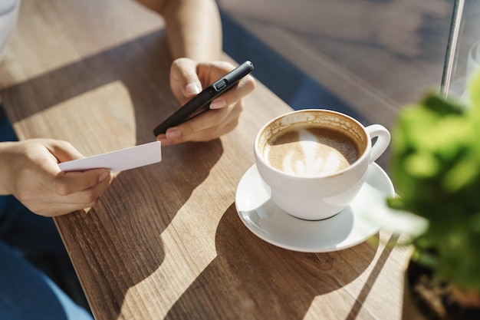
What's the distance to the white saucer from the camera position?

64.3 centimetres or so.

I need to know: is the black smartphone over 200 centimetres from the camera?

Nope.

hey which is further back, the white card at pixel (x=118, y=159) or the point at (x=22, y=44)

That's the point at (x=22, y=44).

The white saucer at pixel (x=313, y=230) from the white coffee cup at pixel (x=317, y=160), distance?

Somewhere around 6.2 centimetres.

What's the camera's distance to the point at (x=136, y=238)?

About 67.6 centimetres.

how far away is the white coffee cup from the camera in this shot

Roughly 65.6 centimetres.

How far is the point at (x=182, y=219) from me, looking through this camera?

It's roughly 68.7 centimetres from the lens.

